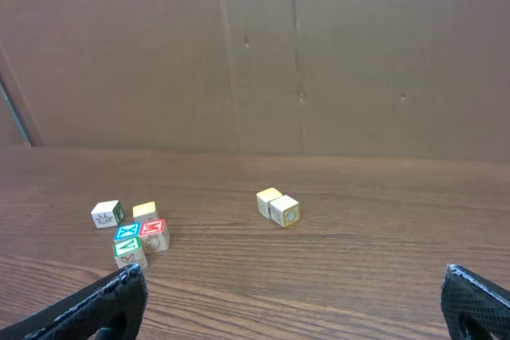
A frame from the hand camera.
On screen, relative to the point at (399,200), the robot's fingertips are lower.
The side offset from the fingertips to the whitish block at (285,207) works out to 11 millimetres left.
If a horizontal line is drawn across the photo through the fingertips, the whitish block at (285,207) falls above it.
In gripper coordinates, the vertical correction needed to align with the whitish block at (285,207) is 151 millimetres down.
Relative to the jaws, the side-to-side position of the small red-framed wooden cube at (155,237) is 177 millimetres left.
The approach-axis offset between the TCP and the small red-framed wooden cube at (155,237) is 246 millimetres.
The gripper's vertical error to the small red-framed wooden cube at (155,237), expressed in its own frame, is 171 millimetres down.
